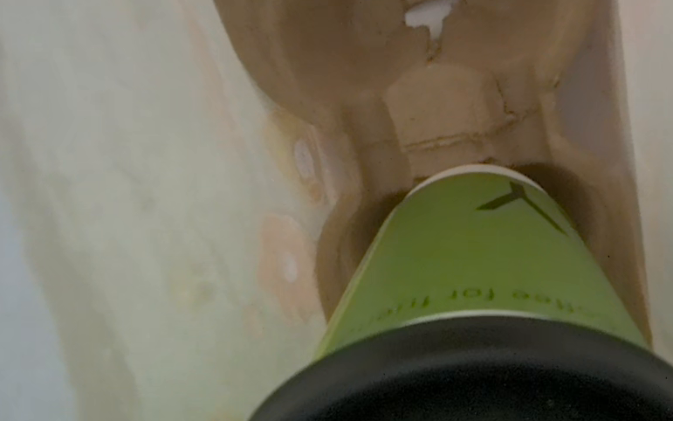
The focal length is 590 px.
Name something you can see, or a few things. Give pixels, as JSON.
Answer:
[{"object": "takeout coffee", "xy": [475, 272]}]

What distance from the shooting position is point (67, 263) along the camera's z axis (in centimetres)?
24.5

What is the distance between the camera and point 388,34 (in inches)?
6.94

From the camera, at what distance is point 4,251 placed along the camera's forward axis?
0.821ft

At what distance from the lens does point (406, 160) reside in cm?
18.6
